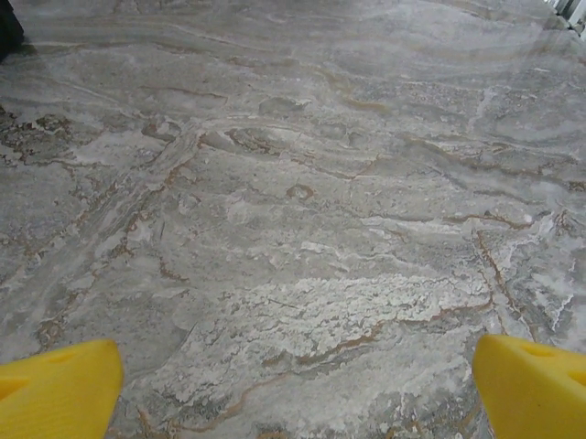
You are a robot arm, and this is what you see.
How much farther off is the point at (354, 24) than the point at (456, 366)? 6.8 inches
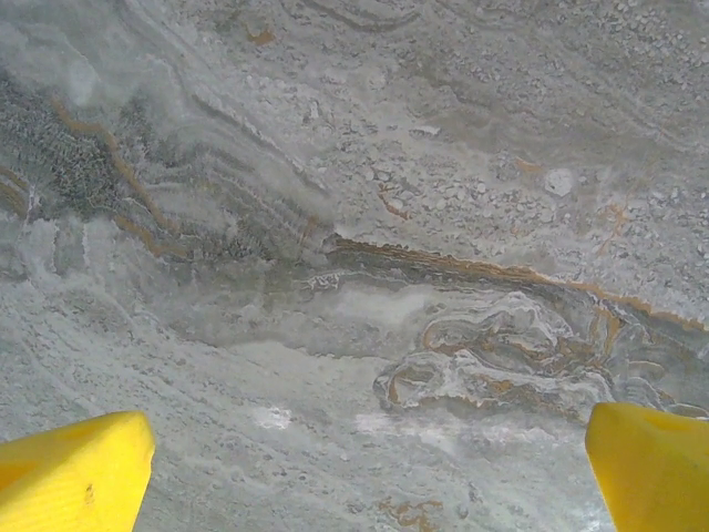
How much farther off is the point at (177, 499) than the point at (680, 464)? 4.8 inches
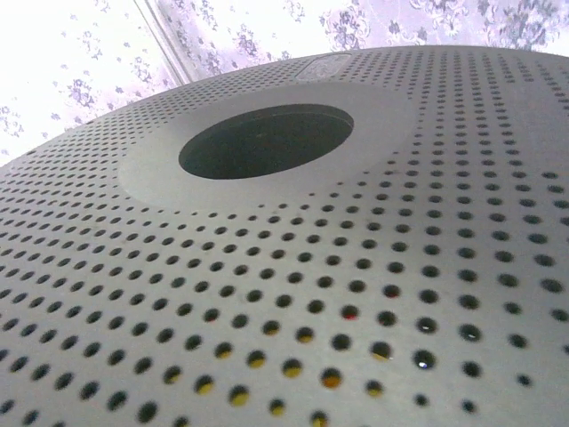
How much farther off is the point at (225, 69) than the point at (384, 366)? 22.2 inches
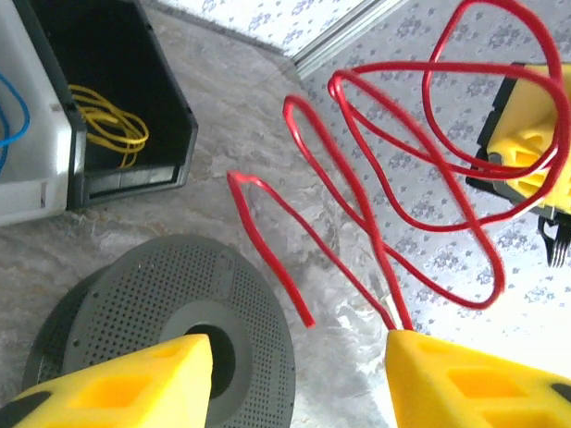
How much farther off is the point at (533, 196) than the point at (434, 371)? 3.2 inches
